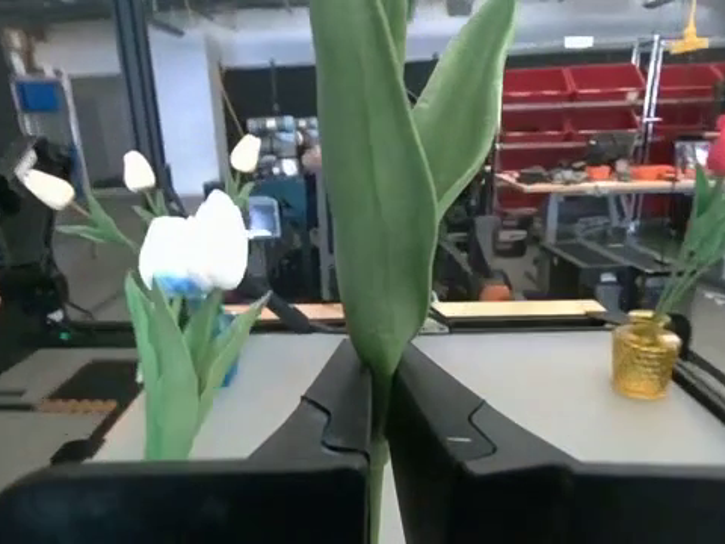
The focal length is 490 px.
The scene depth at the spot at (666, 127) is 12.6 ft.
From the spot at (185, 124) to the spot at (6, 479) it is 12.2 ft.
The scene depth at the spot at (542, 159) is 12.7 ft.
The spot at (185, 124) is more remote from the camera than the spot at (248, 438) by 13.3 ft.
In the real scene, the spot at (227, 360) and the spot at (542, 159) are separated by 13.2 ft, point to point.
Of the spot at (5, 257) and the spot at (6, 479), the one nearer the lens is the spot at (5, 257).
Looking through the camera, the spot at (227, 360) is about 0.8 ft away.
